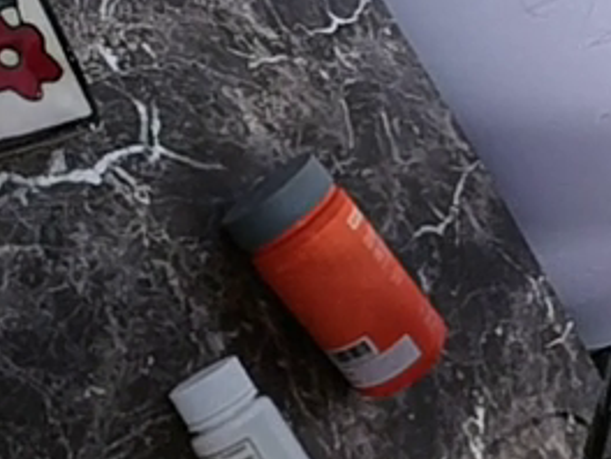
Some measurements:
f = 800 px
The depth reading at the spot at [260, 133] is 421 mm.
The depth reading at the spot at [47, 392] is 247 mm.
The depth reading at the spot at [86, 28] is 344 mm.
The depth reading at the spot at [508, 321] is 571 mm.
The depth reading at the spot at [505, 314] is 572 mm.
